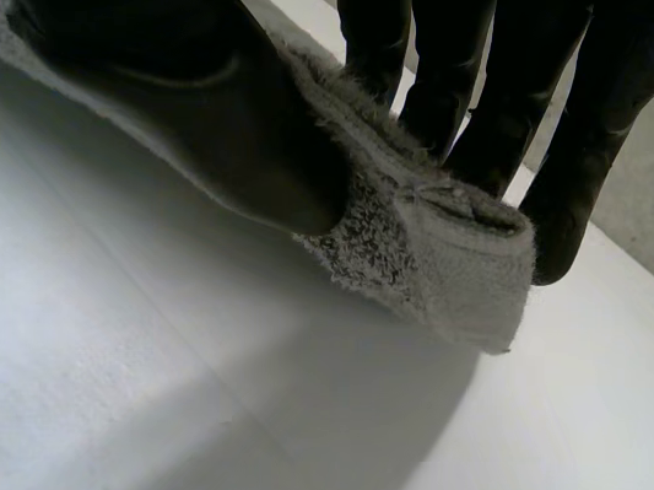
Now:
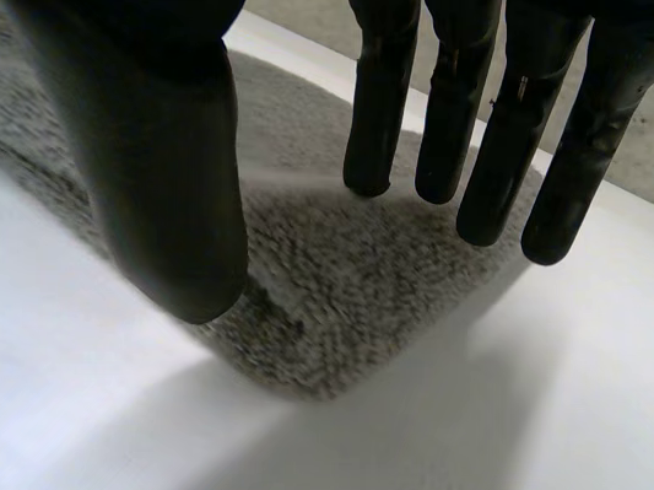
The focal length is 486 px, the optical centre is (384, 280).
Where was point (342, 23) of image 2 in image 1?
out of view
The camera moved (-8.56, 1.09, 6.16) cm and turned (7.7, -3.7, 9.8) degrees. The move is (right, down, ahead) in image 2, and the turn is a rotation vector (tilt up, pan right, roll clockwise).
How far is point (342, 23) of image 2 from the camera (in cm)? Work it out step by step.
Same point in image 1: out of view, so can't triangulate
Depth by eye ≈ 72.6 cm
